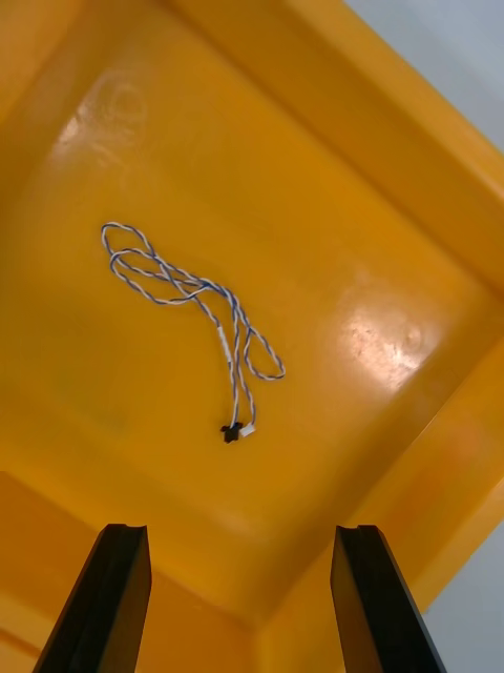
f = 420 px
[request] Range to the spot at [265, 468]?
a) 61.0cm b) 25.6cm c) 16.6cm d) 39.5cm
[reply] b
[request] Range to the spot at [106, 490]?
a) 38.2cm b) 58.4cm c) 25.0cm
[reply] c
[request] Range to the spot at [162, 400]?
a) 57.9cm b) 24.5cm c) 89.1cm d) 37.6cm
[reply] b
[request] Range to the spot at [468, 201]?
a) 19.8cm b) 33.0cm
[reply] a
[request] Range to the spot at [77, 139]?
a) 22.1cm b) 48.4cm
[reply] a
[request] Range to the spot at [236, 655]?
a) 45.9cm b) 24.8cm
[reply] b
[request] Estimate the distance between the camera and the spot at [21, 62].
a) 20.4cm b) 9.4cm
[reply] a
